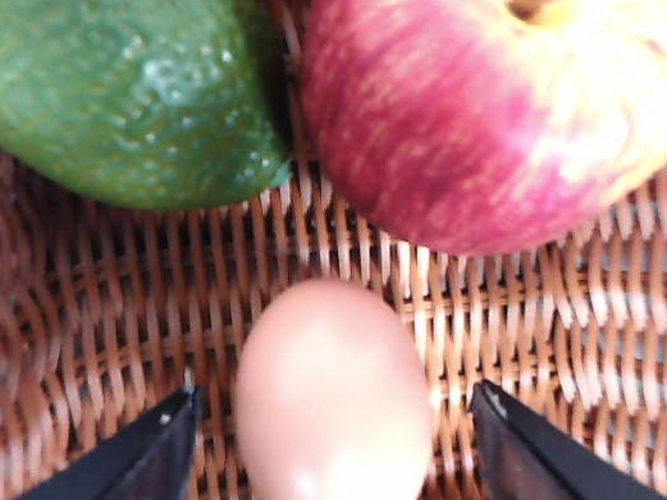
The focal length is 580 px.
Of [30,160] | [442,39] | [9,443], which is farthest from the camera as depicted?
[9,443]

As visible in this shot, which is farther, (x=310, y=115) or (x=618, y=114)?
(x=310, y=115)

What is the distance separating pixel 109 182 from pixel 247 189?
0.026 m

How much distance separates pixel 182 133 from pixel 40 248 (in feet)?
0.202

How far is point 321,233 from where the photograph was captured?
0.487 ft

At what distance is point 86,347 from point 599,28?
12.9cm

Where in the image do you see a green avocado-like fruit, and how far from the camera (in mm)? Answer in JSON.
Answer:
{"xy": [97, 76], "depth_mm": 92}

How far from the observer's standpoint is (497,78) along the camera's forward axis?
0.079 meters

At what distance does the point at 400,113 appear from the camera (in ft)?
0.275

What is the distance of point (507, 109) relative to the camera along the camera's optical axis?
0.260 feet

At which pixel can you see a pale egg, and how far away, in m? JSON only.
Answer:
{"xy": [333, 416], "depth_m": 0.113}

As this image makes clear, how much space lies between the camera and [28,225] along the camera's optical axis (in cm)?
13.9

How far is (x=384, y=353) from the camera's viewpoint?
11.8 centimetres

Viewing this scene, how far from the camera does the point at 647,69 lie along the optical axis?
81mm

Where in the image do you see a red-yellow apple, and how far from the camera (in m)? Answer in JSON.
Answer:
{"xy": [519, 96], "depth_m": 0.079}

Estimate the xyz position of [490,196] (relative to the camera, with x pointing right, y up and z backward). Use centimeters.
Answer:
(2.3, 0.8, -8.7)

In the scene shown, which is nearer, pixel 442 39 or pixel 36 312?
pixel 442 39

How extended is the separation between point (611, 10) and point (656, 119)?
0.055 feet

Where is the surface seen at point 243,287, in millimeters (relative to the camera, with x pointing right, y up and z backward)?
(-23, -9, -148)

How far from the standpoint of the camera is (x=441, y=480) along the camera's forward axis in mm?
162
